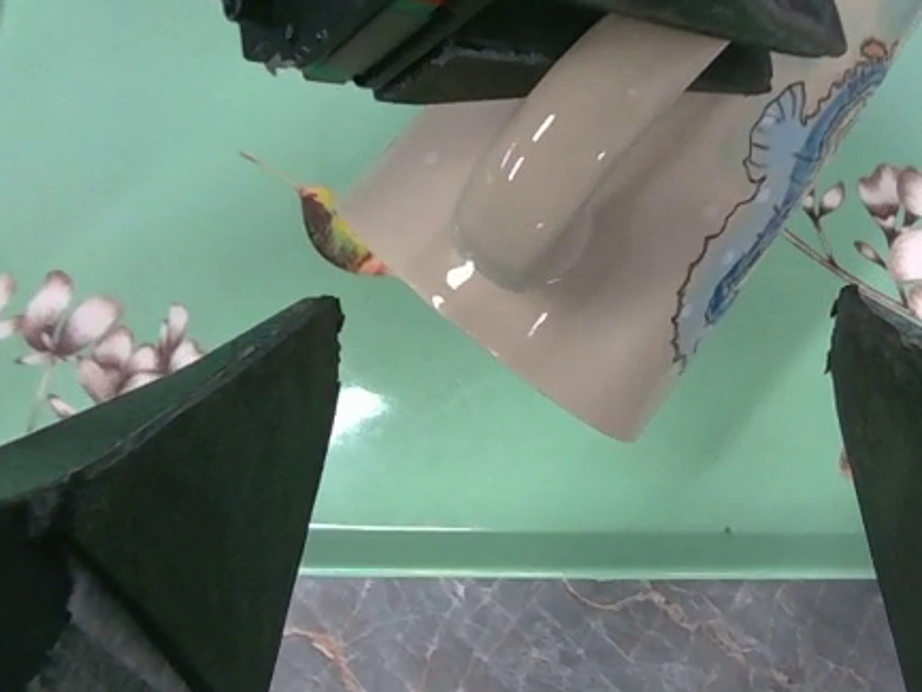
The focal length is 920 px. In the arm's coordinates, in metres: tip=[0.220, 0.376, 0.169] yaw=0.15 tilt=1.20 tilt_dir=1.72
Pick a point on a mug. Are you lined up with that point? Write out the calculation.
Mug: at (569, 209)
Going straight down, the gripper lands at: (587, 346)
Gap right in the image ≈ -0.003 m
Gap up in the image ≈ 0.016 m
Image right, in the arm's axes = (cos(yaw), sin(yaw)) = (cos(0.15), sin(0.15)) = (0.989, 0.149)
Image up, in the arm's axes = (-sin(yaw), cos(yaw)) = (-0.149, 0.989)
Move = gap right · image right + gap up · image up = -0.003 · (0.989, 0.149) + 0.016 · (-0.149, 0.989) = (-0.005, 0.015) m
New position = tip + move = (0.220, 0.376) + (-0.005, 0.015) = (0.215, 0.391) m
Length of the move = √((-0.005)² + 0.015²) = 0.016 m
Lined up (within 0.02 m)? 0.016 < 0.02, so yes
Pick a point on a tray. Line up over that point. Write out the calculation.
Tray: at (99, 107)
Going straight down, the gripper lands at: (587, 346)
Gap right in the image ≈ -0.176 m
Gap up in the image ≈ 0.107 m
Image right, in the arm's axes = (cos(yaw), sin(yaw)) = (cos(0.15), sin(0.15)) = (0.989, 0.149)
Image up, in the arm's axes = (-sin(yaw), cos(yaw)) = (-0.149, 0.989)
Move = gap right · image right + gap up · image up = -0.176 · (0.989, 0.149) + 0.107 · (-0.149, 0.989) = (-0.190, 0.080) m
New position = tip + move = (0.220, 0.376) + (-0.190, 0.080) = (0.030, 0.456) m
Length of the move = √((-0.190)² + 0.080²) = 0.206 m
Lined up already (within 0.02 m)? 0.206 ≥ 0.02, so no
